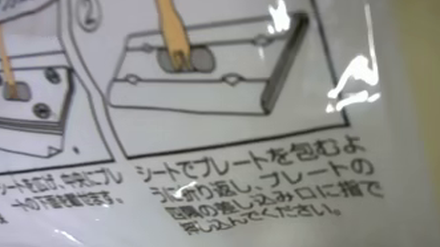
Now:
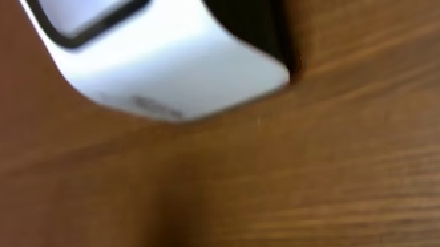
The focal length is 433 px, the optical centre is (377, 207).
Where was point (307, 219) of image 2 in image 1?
out of view
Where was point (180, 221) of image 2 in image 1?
out of view
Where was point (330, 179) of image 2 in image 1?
out of view
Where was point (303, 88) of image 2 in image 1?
out of view
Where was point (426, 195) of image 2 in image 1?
out of view
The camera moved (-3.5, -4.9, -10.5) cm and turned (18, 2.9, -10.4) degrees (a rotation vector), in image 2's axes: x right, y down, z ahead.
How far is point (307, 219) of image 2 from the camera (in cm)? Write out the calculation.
Same point in image 1: out of view, so can't triangulate
Depth ≈ 20.7 cm
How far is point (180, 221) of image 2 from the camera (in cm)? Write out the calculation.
Same point in image 1: out of view, so can't triangulate
Depth ≈ 25.0 cm
